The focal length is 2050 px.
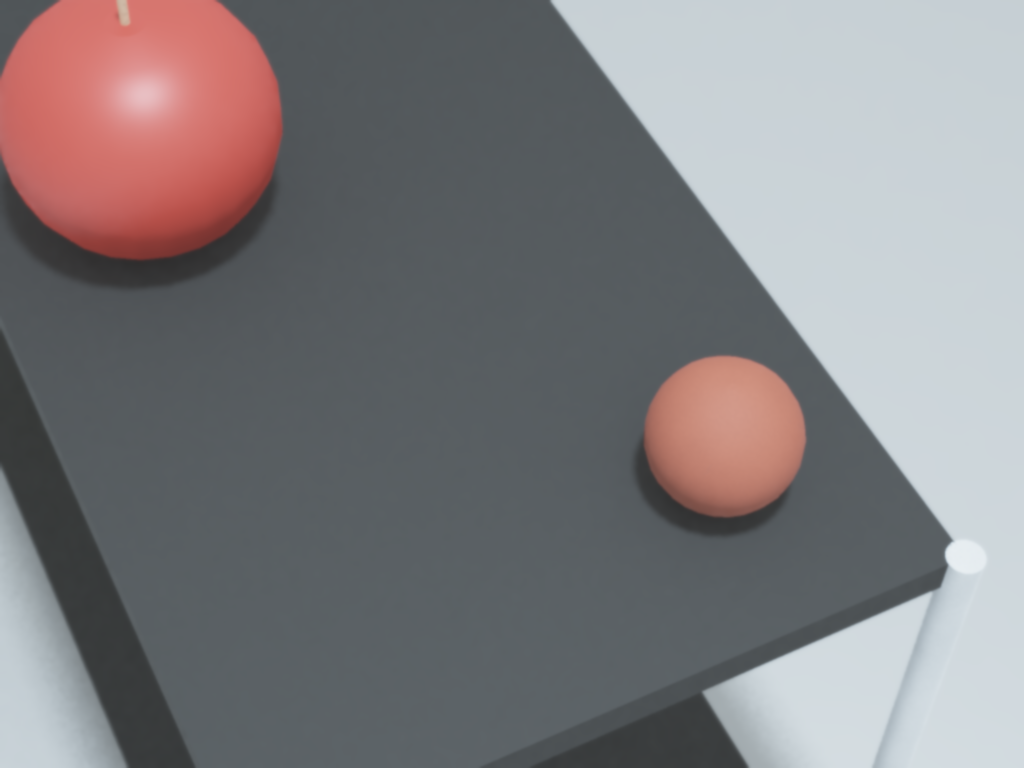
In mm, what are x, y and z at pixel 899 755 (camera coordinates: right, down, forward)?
(110, 106, 585)

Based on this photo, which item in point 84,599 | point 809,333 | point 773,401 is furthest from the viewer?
point 809,333

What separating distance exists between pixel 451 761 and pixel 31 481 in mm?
351

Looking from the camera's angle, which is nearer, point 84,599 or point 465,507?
point 465,507

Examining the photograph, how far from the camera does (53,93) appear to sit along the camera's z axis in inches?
20.44

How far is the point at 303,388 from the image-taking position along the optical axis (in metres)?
0.541

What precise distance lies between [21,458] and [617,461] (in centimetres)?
33.4

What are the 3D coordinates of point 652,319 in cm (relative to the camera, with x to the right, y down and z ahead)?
(3.8, -1.8, 55.9)

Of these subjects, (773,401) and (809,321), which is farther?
(809,321)

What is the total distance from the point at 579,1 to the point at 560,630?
531 mm

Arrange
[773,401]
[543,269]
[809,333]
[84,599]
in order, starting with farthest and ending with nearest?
[809,333]
[84,599]
[543,269]
[773,401]

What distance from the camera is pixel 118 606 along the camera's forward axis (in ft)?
2.445

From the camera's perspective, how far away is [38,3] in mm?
632

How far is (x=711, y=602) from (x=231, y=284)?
16.1 centimetres

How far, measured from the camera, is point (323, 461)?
0.527 metres

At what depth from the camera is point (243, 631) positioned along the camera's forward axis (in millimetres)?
495

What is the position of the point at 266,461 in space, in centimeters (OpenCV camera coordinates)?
(-6.3, 2.0, 52.6)

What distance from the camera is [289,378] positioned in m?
0.543

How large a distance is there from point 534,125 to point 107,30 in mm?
137

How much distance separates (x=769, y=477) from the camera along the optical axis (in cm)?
49.5

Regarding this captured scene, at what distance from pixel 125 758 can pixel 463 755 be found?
0.265 m

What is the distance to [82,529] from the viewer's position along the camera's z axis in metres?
0.766

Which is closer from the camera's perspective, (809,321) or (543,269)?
(543,269)
